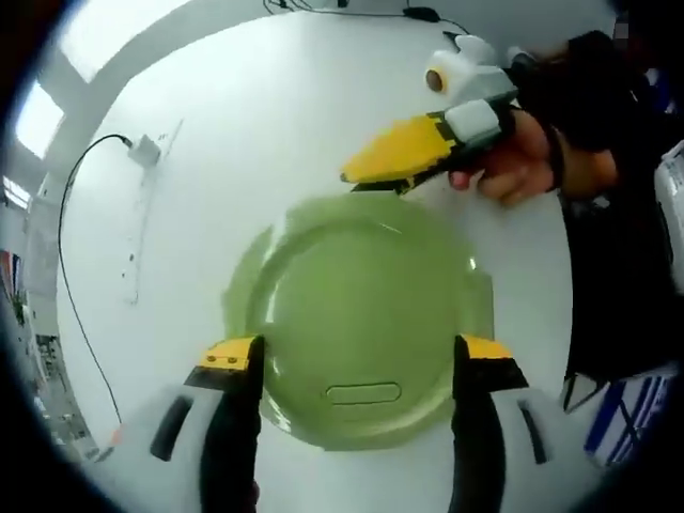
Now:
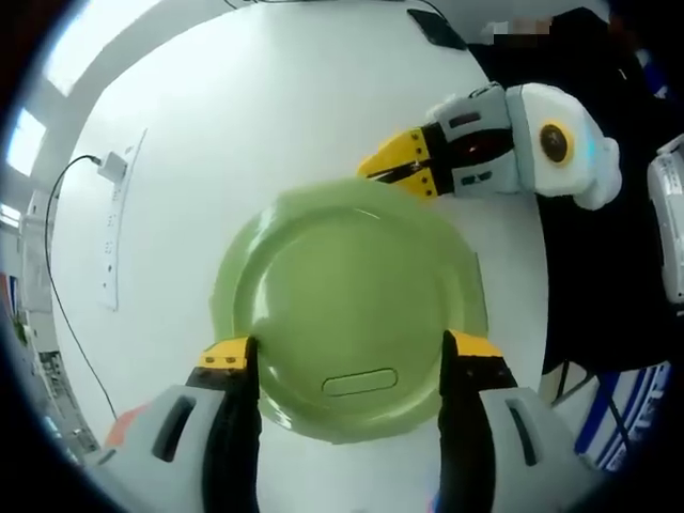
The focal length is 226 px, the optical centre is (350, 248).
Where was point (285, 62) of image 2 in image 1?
[341, 67]
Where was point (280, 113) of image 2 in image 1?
[342, 116]
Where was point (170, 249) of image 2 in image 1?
[215, 238]
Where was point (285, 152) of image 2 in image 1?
[350, 154]
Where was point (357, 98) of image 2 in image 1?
[415, 112]
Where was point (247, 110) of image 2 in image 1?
[306, 108]
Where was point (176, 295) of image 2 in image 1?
[219, 288]
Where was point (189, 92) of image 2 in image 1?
[237, 83]
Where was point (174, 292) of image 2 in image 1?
[216, 284]
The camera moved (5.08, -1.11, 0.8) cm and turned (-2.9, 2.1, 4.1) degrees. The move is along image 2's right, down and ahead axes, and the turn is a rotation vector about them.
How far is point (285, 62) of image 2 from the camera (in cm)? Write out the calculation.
In image 1: (341, 67)
Lens distortion: too large to triangulate
Estimated depth: about 23.3 cm
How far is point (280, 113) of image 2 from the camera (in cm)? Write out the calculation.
In image 1: (342, 116)
Lens distortion: too large to triangulate
Estimated depth: about 21.7 cm
